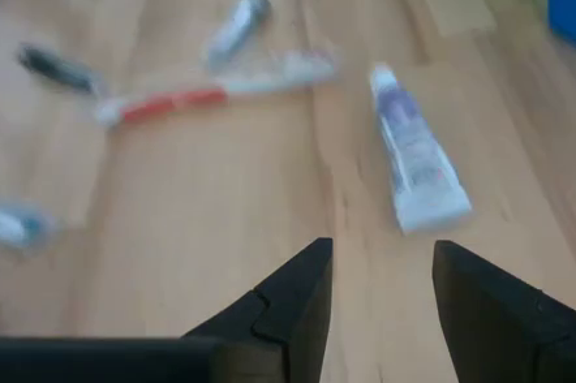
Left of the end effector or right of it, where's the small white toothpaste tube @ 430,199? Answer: Right.
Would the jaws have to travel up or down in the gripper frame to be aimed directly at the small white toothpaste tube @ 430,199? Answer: Down.
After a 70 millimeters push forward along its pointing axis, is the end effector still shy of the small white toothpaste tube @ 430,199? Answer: Yep.
